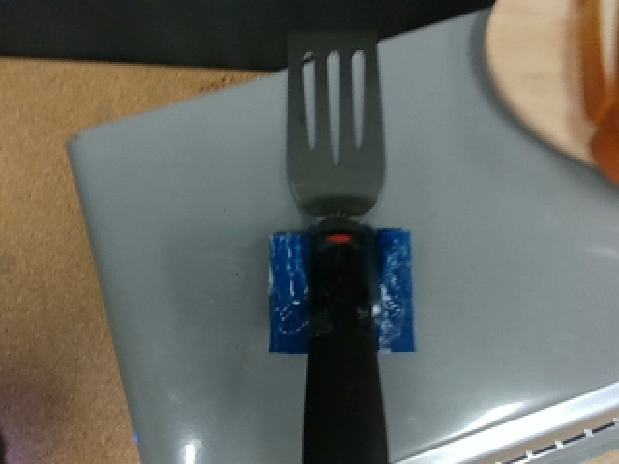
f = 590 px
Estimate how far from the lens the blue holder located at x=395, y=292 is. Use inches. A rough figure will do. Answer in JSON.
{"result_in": 8}
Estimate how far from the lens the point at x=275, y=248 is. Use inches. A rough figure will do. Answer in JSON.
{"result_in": 8}
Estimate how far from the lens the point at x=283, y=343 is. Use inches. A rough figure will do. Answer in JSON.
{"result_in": 8}
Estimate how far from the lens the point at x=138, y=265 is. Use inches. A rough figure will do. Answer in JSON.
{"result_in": 10}
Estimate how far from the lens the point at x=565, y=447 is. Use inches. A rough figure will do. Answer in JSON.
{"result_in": 9}
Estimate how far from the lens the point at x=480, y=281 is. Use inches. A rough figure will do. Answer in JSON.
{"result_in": 10}
